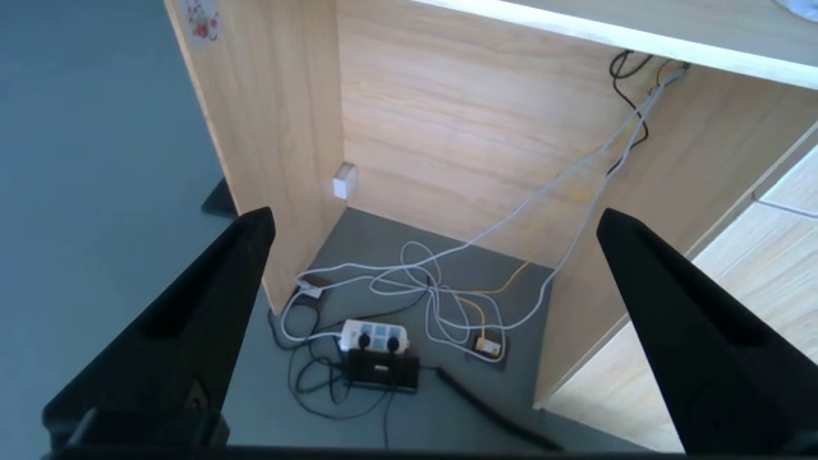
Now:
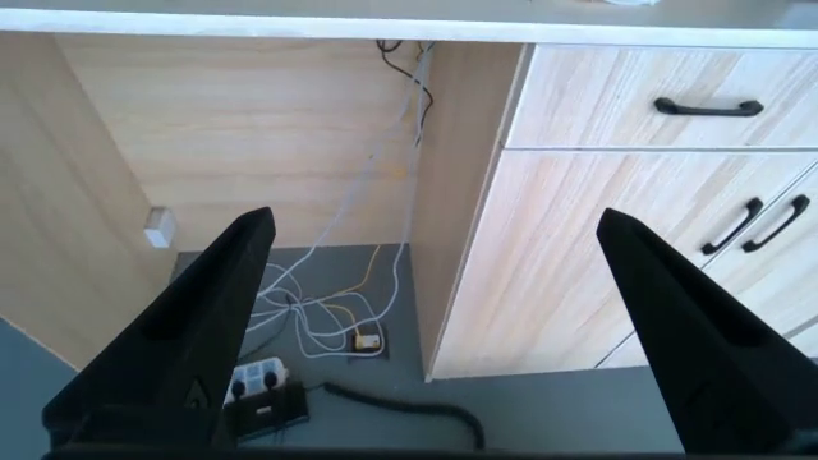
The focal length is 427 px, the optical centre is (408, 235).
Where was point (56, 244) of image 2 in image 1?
[283, 168]
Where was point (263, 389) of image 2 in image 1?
[385, 349]
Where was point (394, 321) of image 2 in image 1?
[519, 338]
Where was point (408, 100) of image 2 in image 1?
[621, 130]
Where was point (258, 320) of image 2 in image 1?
[398, 288]
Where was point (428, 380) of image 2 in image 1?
[537, 407]
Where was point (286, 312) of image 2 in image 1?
[423, 291]
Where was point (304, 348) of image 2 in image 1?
[429, 329]
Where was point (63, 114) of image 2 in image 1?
[322, 67]
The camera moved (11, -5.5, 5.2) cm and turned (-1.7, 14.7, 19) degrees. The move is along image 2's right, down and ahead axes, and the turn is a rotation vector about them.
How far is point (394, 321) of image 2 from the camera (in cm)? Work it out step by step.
In image 1: (519, 338)
Lens distortion: small
With the camera's turn undone = (519, 338) rotated by (1.7, -14.7, -19) degrees = (433, 299)
Parallax in x = 433 − 394 = 39 px
Pixels from centre = 433 − 408 = 25 px
Depth = (focal length × move right − pixels from centre × move ahead) ÷ parallax = (427 × 11 − 25 × 5.2) ÷ 39 = (4697 − 130) ÷ 39 = 4567 ÷ 39 = 117.1 cm
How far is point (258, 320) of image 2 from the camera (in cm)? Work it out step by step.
In image 1: (398, 288)
Lens distortion: small
With the camera's turn undone = (398, 288) rotated by (1.7, -14.7, -19) degrees = (304, 296)
Parallax in x = 304 − 258 = 46 px
Pixels from centre = 304 − 408 = -104 px
Depth = (focal length × move right − pixels from centre × move ahead) ÷ parallax = (427 × 11 − (-104) × 5.2) ÷ 46 = (4697 − (-540.8)) ÷ 46 = 5237.8 ÷ 46 = 113.9 cm
